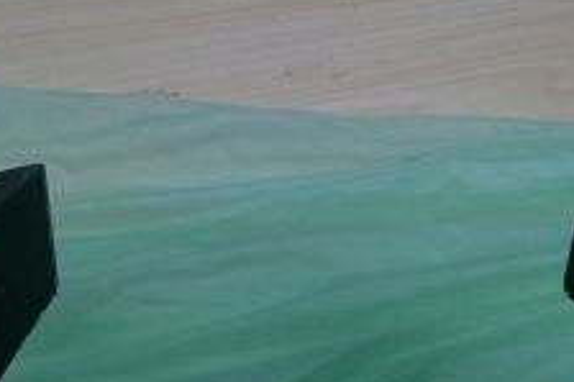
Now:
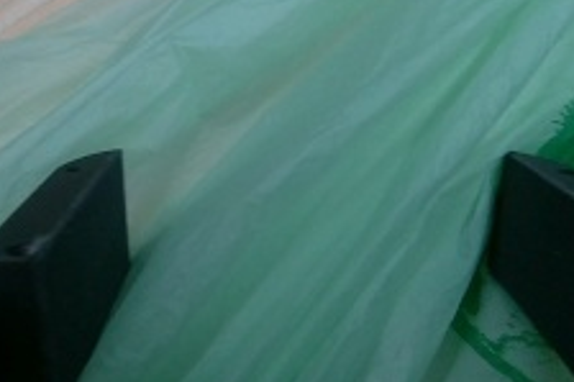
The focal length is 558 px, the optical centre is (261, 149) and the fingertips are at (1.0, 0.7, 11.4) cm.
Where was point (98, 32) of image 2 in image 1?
[392, 139]
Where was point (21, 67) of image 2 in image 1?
[340, 135]
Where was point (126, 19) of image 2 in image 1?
[410, 141]
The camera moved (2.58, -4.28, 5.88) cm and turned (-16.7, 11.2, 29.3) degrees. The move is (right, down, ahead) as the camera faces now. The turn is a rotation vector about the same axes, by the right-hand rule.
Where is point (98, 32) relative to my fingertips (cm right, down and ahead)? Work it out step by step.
Same point in image 1: (392, 139)
Lens distortion: small
With the camera's turn undone = (392, 139) rotated by (16.7, -11.2, -29.3) degrees = (225, -59)
Disparity in x = 225 - 98 = 127 px
Pixels from centre = 225 - 261 = -36 px
Depth = (focal length · move right - pixels from centre · move ahead) / disparity = (558 · 2.58 - (-36) · 5.88) / 127 = (1439.64 - (-211.68)) / 127 = 1651.32 / 127 = 13.0 cm
Right of the camera = (x - centre x) · depth / focal length = (98 - 261) · 13.0 / 558 = -3.8 cm
Down from the camera = (y - centre y) · depth / focal length = (32 - 149) · 13.0 / 558 = -2.7 cm
Offset = (right, down, depth) - fingertips = (-3.8, -2.7, 13.0) - (1.0, 0.7, 11.4) = (-4.8, -3.4, 1.6) cm
Between the fingers? no
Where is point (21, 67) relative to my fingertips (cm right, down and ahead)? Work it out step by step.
Same point in image 1: (340, 135)
Lens distortion: small
With the camera's turn undone = (340, 135) rotated by (16.7, -11.2, -29.3) degrees = (175, -38)
Disparity in x = 175 - 21 = 154 px
Pixels from centre = 175 - 261 = -86 px
Depth = (focal length · move right - pixels from centre · move ahead) / disparity = (558 · 2.58 - (-86) · 5.88) / 154 = (1439.64 - (-505.68)) / 154 = 1945.32 / 154 = 12.6 cm
Right of the camera = (x - centre x) · depth / focal length = (21 - 261) · 12.6 / 558 = -5.4 cm
Down from the camera = (y - centre y) · depth / focal length = (67 - 149) · 12.6 / 558 = -1.9 cm
Offset = (right, down, depth) - fingertips = (-5.4, -1.9, 12.6) - (1.0, 0.7, 11.4) = (-6.4, -2.6, 1.2) cm
Between the fingers? no
